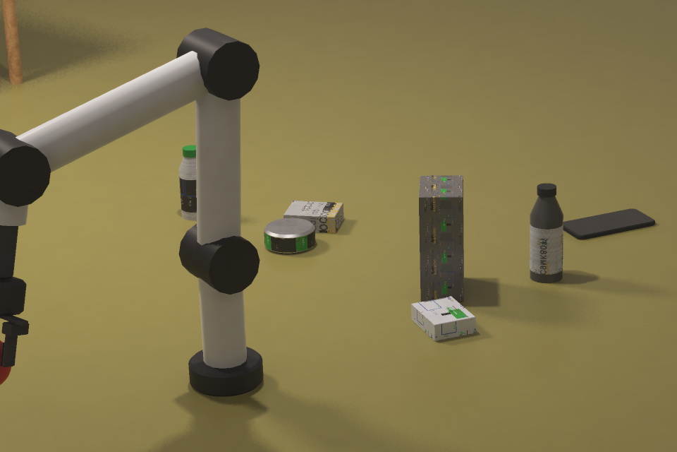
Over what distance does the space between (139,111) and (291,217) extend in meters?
0.789

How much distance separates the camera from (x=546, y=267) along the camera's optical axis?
293.0cm

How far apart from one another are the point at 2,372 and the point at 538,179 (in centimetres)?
128.9

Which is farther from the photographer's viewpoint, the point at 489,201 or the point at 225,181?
the point at 489,201

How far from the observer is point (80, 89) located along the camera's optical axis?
13.160 ft

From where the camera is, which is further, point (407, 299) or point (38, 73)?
point (38, 73)

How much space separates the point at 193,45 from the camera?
2.475 meters

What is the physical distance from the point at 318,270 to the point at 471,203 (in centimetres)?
39.0

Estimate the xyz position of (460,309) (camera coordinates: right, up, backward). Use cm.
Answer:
(18.3, -12.5, -278.9)

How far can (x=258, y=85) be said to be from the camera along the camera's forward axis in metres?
3.996

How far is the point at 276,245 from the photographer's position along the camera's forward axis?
3.086m

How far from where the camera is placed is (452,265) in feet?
9.389

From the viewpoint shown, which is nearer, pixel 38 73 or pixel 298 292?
pixel 298 292

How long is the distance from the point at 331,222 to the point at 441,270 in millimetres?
352

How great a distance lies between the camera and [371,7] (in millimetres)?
4576

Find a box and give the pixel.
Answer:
(441, 237)

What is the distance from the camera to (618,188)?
3.327 metres

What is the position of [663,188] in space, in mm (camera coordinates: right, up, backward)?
(578, 67, -3323)
